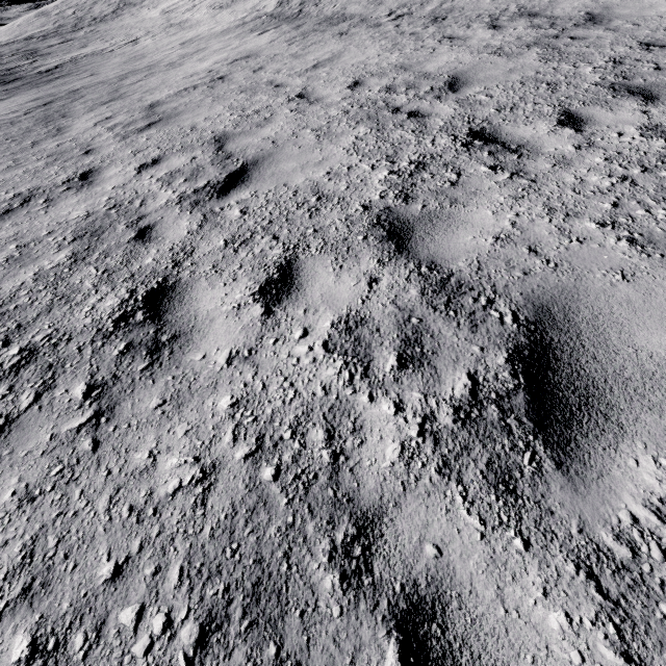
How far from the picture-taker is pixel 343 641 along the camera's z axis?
123cm

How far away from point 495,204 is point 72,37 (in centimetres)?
3761

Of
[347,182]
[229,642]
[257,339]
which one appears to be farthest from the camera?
[347,182]

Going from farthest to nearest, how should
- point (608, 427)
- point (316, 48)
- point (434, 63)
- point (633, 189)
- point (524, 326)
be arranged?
point (316, 48) → point (434, 63) → point (633, 189) → point (524, 326) → point (608, 427)

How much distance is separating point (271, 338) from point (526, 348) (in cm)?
162

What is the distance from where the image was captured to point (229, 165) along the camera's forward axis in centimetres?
462

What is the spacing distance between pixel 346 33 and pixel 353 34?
47cm

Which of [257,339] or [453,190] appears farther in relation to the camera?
[453,190]

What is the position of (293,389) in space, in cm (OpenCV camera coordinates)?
(-24, 34, 202)

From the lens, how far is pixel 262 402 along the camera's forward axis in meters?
1.99

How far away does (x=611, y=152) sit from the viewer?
336 cm

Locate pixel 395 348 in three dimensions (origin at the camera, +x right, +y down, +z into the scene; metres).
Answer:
(0.40, 0.10, 2.11)

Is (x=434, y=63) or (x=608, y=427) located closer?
(x=608, y=427)

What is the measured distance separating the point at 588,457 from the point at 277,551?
147 centimetres

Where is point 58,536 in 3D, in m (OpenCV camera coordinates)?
(-1.31, 0.98, 1.60)

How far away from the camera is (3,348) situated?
2.60 meters

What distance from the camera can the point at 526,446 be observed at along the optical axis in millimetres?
1600

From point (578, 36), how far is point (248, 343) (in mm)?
8497

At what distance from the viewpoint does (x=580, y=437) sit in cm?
159

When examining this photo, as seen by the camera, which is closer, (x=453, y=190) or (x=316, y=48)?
(x=453, y=190)

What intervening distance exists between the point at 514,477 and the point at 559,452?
257mm

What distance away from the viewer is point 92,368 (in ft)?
7.69

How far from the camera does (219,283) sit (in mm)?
2848
